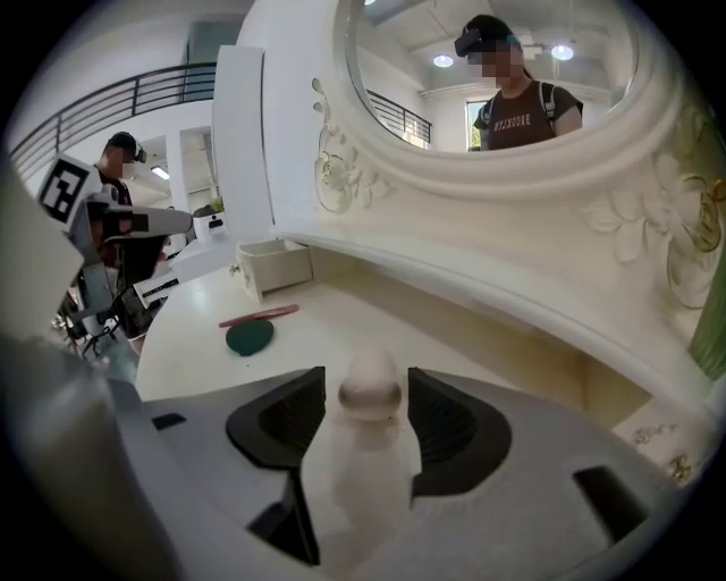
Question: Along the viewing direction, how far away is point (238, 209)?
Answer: approx. 70.9 centimetres

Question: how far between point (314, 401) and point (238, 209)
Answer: approx. 98.7 centimetres

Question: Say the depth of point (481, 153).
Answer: approx. 12.3 centimetres

